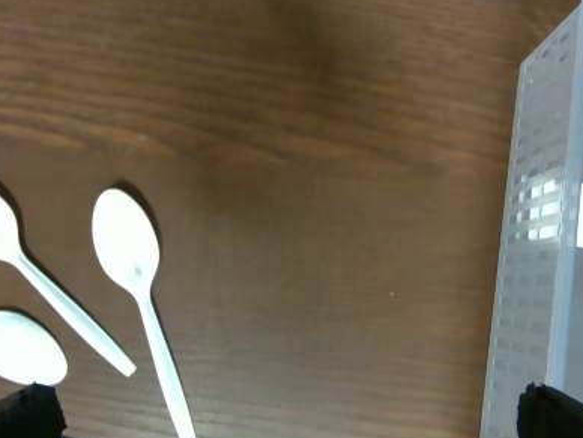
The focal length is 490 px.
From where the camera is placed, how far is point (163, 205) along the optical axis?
317 mm

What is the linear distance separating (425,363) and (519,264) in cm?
8.7

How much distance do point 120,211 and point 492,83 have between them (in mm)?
272

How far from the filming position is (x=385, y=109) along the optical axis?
0.34m

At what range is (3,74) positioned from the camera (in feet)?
1.04

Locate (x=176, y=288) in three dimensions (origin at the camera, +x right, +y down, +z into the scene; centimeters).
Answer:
(-7.4, 4.4, 31.0)

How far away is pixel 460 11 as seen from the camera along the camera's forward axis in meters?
0.36

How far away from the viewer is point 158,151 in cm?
32.1

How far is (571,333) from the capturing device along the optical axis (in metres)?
0.33

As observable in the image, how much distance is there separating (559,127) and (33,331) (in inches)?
13.16

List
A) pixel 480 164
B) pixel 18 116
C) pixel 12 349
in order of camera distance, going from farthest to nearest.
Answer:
pixel 480 164 > pixel 18 116 > pixel 12 349

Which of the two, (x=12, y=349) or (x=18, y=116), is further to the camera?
(x=18, y=116)

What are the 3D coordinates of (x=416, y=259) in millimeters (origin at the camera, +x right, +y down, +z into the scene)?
(85, 28, 330)

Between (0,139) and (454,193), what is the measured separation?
0.30m

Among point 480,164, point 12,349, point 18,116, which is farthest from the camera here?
point 480,164

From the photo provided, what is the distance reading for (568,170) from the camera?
0.26 meters

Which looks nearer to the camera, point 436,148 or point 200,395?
point 200,395

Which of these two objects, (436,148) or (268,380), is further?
(436,148)

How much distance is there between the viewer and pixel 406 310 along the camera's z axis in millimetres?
324

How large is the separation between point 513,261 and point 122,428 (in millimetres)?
268

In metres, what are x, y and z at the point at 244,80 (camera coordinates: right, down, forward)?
(-0.032, -0.093, 0.334)

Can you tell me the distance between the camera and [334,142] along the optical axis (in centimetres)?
33.5

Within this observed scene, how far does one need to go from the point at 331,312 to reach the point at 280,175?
0.317 feet
